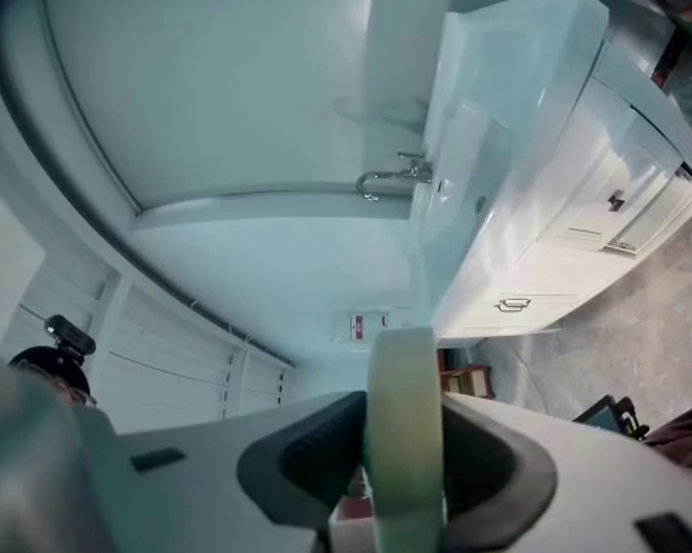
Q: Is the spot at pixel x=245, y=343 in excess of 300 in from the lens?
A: no
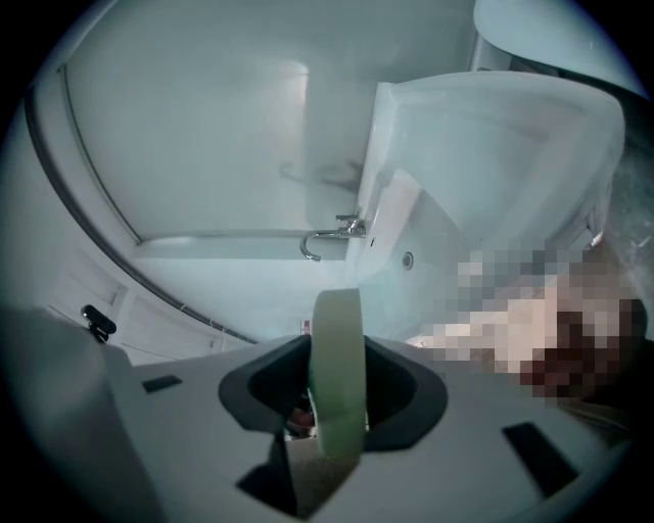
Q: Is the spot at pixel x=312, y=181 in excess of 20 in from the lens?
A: yes
